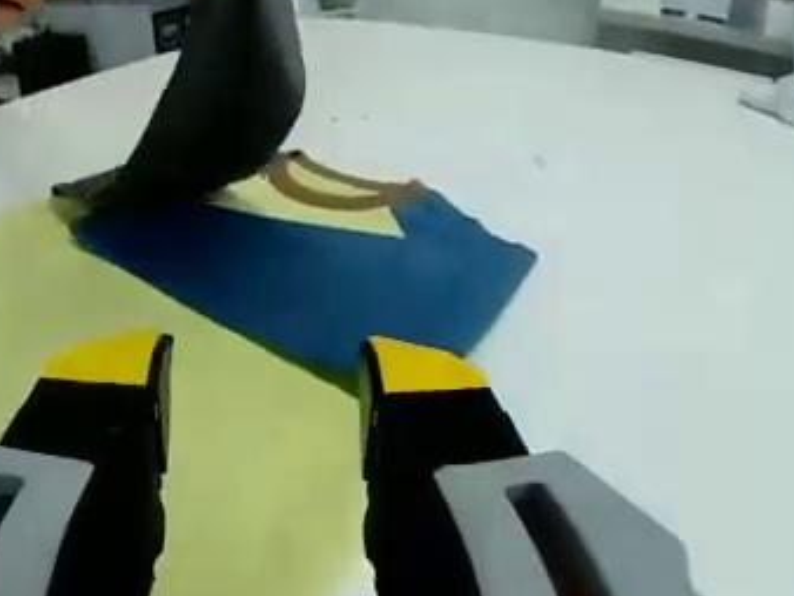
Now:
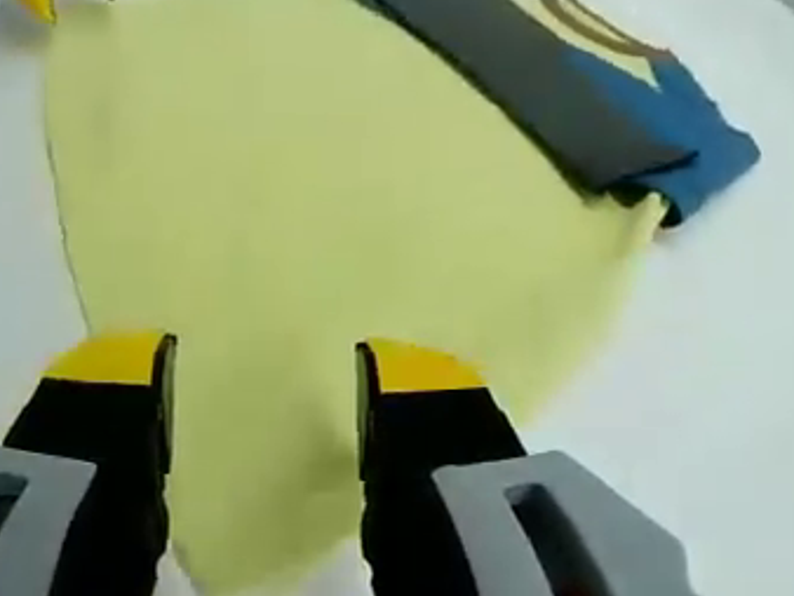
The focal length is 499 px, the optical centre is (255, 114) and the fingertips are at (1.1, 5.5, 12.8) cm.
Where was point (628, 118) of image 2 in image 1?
[392, 270]
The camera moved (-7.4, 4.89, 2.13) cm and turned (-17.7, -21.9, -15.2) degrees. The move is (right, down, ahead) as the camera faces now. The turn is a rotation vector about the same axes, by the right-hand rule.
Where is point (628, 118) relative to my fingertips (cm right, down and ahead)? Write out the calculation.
Match in image 1: (392, 270)
Lens distortion: too large to triangulate
Depth ≈ 23.9 cm
Right of the camera ≈ 22.4 cm
Down from the camera ≈ 0.2 cm
From the fingertips = (right, down, depth) − fingertips = (22.4, 0.2, 23.9) − (1.1, 5.5, 12.8) = (21.3, -5.3, 11.1) cm
Would the fingertips close on that exact spot? no
